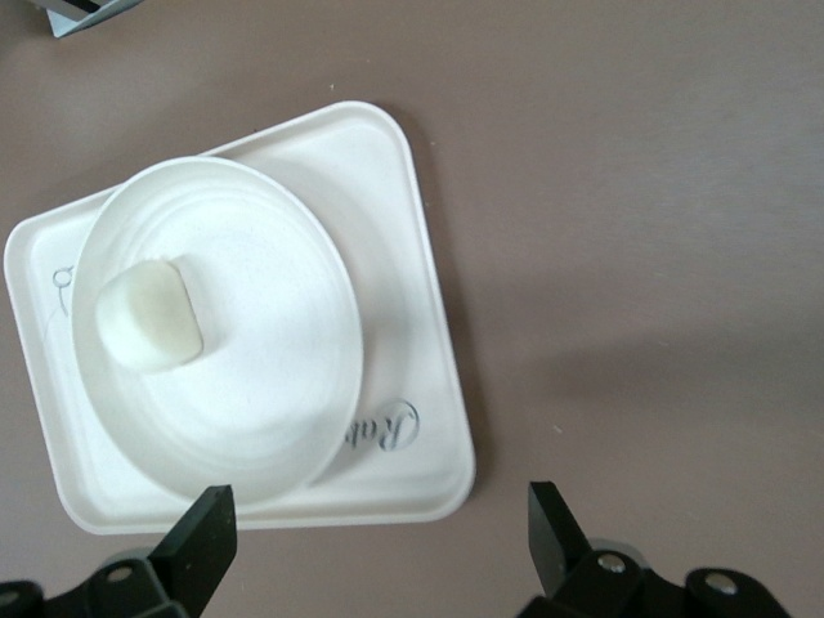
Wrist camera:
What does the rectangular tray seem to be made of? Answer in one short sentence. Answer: It seems to be made of plastic or a similar smooth, hard material.
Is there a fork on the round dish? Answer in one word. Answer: No
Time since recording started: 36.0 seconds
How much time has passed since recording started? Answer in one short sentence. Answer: 36.0 seconds have passed since recording started.
Left of the end effector or right of it, where's the tray at (x=425, y=335)? Answer: right
How much higher or lower than the tool line is the tray at (x=425, y=335), as seen by the wrist camera? Answer in inches. Positive means down. Answer: -1.4
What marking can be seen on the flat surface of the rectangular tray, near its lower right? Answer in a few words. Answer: Dark cursive-style lettering
